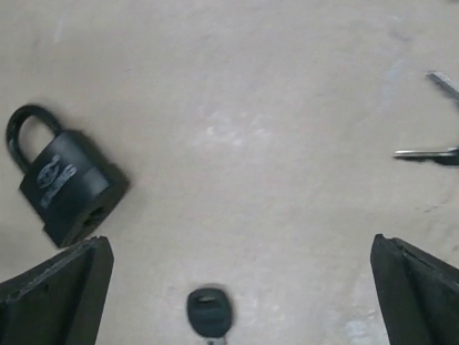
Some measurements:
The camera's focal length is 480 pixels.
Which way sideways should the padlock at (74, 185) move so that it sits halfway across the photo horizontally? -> right
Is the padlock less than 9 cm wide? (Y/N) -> Y
